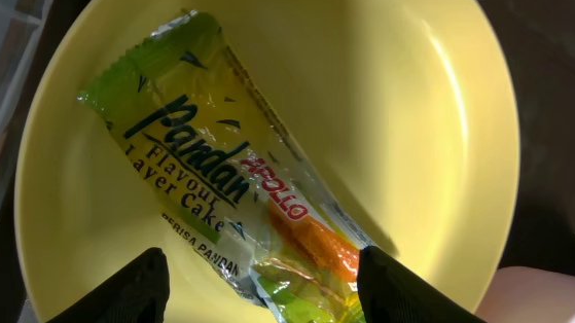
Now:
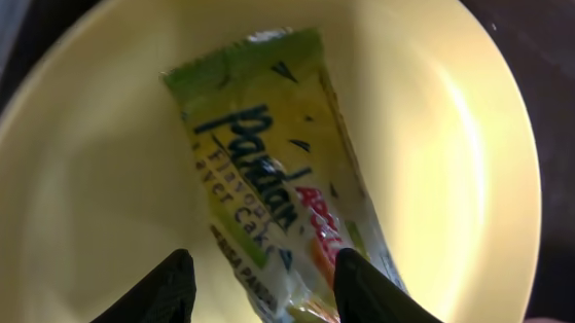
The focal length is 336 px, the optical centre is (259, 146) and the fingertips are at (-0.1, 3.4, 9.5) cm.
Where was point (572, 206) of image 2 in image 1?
[552, 163]
